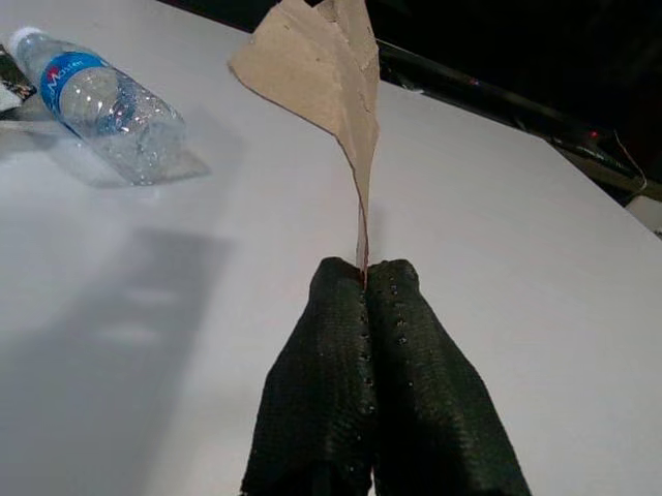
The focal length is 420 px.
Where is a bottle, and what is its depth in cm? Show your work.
Location: (99, 99)
Endpoints: (69, 128), (119, 72)
Size in pixels = √((119 − 69)² + (128 − 72)²) = 75 px
True size ≈ 4.8 cm
Depth = focal length × true size ÷ size in pixels = 420 × 4.8 ÷ 75 = 26.9 cm
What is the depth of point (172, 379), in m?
0.17
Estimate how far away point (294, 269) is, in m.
0.25
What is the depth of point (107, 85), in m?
0.26
